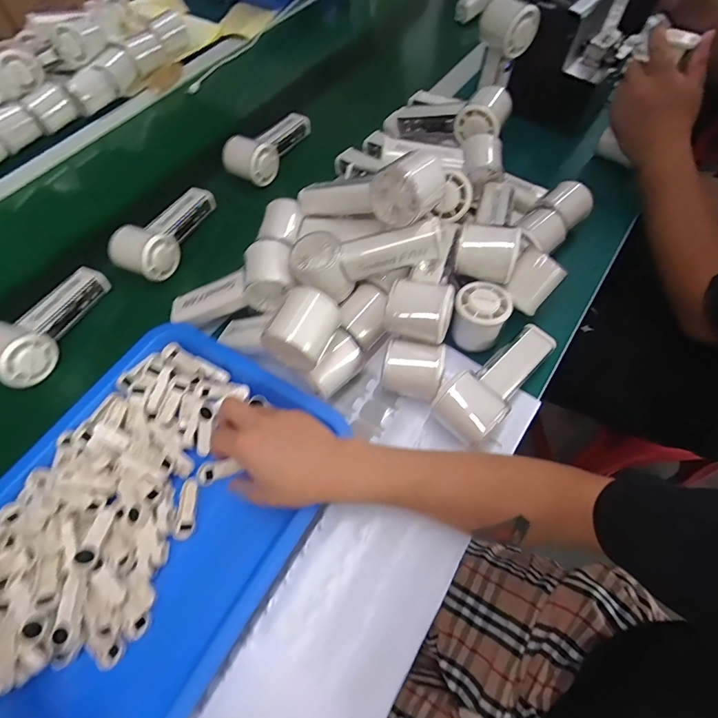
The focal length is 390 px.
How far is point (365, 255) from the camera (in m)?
0.382
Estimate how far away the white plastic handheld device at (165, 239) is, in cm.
52.1
